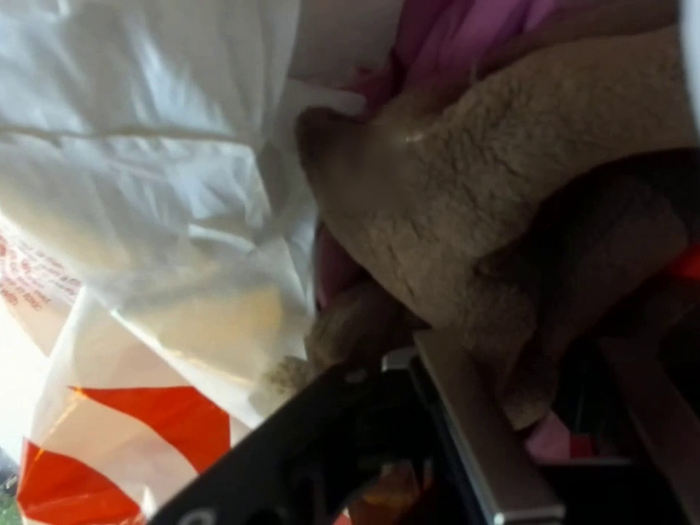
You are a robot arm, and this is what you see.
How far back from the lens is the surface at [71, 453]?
21.2 centimetres
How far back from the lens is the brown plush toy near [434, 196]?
10.9 centimetres
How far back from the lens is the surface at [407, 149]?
11.2 centimetres
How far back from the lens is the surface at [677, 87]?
9.1 centimetres
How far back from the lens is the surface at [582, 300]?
11.6 centimetres
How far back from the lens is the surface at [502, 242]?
10.7 centimetres
